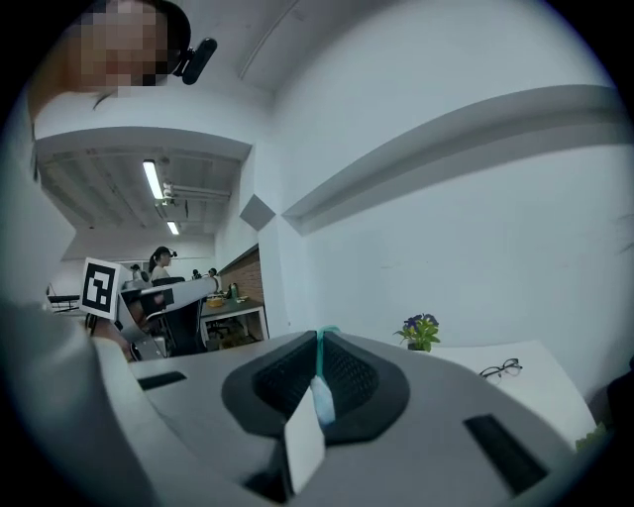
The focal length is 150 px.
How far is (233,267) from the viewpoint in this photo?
10.306ft

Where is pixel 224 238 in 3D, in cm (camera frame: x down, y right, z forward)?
(-46.2, -231.7, 331.3)

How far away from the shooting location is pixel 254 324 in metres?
2.273

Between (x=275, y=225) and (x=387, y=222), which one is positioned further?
(x=275, y=225)

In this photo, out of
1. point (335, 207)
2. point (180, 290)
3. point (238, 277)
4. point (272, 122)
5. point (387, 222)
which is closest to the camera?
point (180, 290)

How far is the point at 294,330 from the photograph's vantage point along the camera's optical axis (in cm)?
93.0

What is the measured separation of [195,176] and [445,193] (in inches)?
152.44

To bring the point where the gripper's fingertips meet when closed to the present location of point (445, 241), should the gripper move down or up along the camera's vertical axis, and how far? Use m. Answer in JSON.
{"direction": "up", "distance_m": 0.110}

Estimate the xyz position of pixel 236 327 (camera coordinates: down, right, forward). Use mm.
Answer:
(1700, -1984, 3150)

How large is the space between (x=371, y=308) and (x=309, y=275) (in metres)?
0.496

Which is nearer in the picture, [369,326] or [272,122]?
[369,326]

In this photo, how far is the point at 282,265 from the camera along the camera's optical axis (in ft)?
3.141

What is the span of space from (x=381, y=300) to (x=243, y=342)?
2.883 meters

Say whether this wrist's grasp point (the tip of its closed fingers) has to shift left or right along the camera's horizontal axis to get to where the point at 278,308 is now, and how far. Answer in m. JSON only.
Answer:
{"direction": "left", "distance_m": 0.275}

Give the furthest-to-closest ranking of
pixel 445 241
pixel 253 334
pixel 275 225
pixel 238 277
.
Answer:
pixel 238 277 > pixel 253 334 > pixel 275 225 > pixel 445 241

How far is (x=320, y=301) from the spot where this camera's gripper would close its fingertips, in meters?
0.886

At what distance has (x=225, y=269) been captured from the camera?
152.55 inches

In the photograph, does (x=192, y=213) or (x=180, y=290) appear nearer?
(x=180, y=290)

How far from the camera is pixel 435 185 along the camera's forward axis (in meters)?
0.453

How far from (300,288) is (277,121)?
4.975 feet

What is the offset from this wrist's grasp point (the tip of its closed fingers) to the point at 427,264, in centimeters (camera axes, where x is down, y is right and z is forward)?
(-2.3, 42.2, 39.1)

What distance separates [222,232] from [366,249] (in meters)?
4.108

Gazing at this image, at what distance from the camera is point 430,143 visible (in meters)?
0.410

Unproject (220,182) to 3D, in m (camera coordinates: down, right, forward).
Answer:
(-1.597, -2.107, 2.683)

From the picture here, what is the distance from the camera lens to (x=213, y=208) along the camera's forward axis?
11.801 ft

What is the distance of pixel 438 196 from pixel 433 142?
0.716 feet

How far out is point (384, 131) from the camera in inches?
16.86
